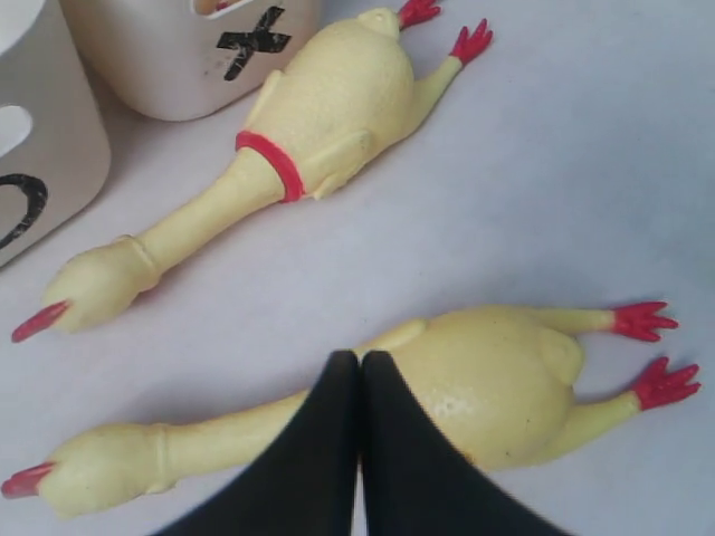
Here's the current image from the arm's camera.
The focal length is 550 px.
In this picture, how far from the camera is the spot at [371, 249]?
~35.8 centimetres

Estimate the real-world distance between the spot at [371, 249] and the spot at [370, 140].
~7.0 centimetres

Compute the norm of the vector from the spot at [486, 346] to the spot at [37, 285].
~25.7 centimetres

